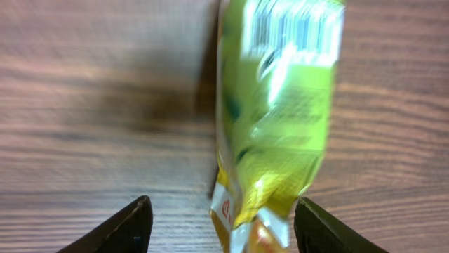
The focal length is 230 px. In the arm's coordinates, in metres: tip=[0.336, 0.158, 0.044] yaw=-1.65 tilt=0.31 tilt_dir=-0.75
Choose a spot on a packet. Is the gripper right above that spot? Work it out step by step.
Packet: pixel (279, 34)
Going straight down, the gripper lands at: (207, 166)
Offset right in the image ≈ 0.020 m
Offset up in the image ≈ 0.068 m
Image right, in the arm's axes = (cos(yaw), sin(yaw)) = (cos(-1.65), sin(-1.65)) = (-0.079, -0.997)
Image up, in the arm's axes = (-sin(yaw), cos(yaw)) = (0.997, -0.079)
Move = offset right · image right + offset up · image up = 0.020 · (-0.079, -0.997) + 0.068 · (0.997, -0.079) = (0.066, -0.025) m
Goal = tip + move = (0.336, 0.158) + (0.066, -0.025) = (0.402, 0.133) m
Distance to move = √(0.066² + (-0.025)²) = 0.071 m
Lined up (within 0.02 m)? 0.071 ≥ 0.02, so no
